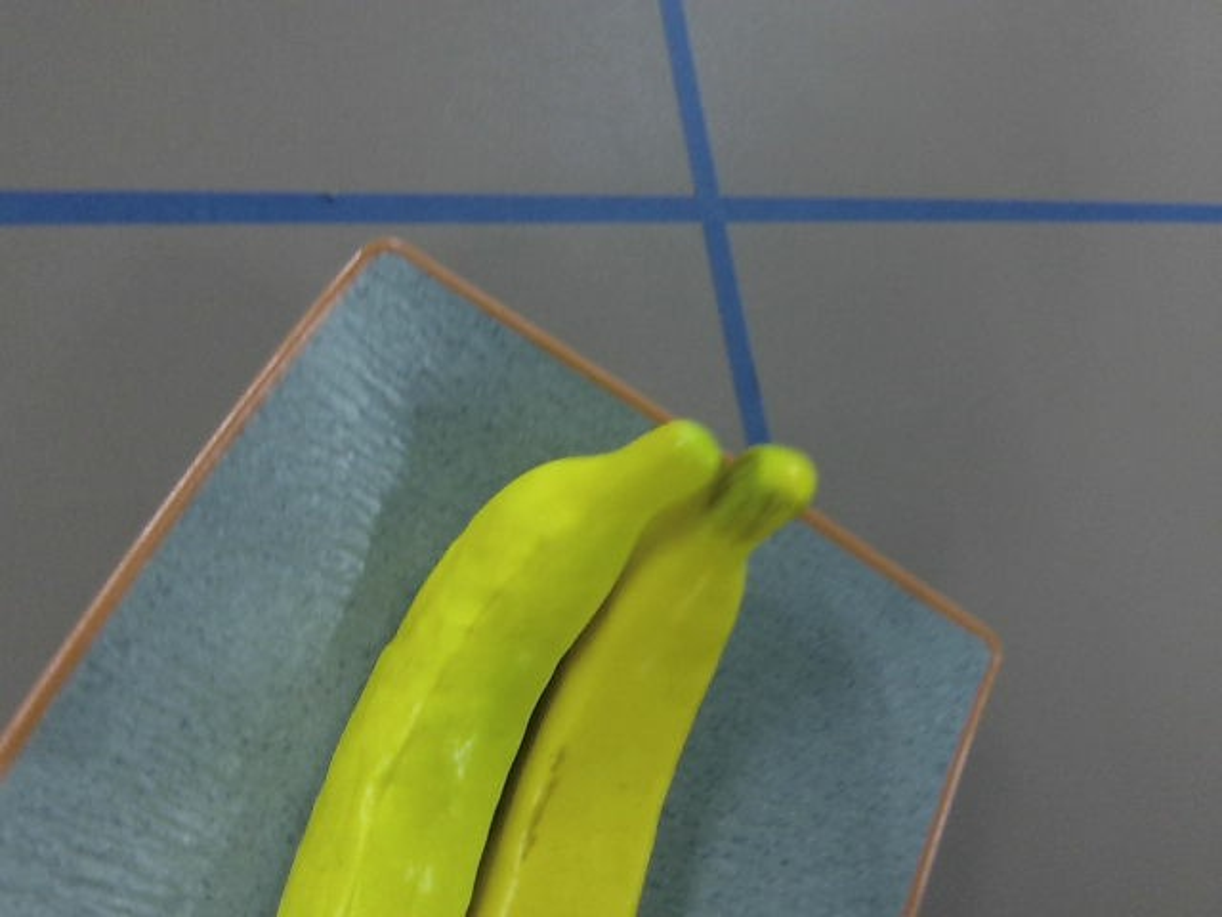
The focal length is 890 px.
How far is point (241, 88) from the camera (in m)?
0.273
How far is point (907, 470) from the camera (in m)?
0.342
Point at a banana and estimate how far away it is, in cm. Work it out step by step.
Pixel: (569, 845)
Edges: (567, 655), (695, 710)
Size in the image = √((695 - 567)² + (710 - 655)²) = 139 px
Real size ≈ 3.4 cm
Distance = focal length · real size / size in the image = 890 · 3.4 / 139 = 21.8 cm
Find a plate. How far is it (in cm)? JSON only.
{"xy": [167, 749], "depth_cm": 18.5}
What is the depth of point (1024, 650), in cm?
34.7
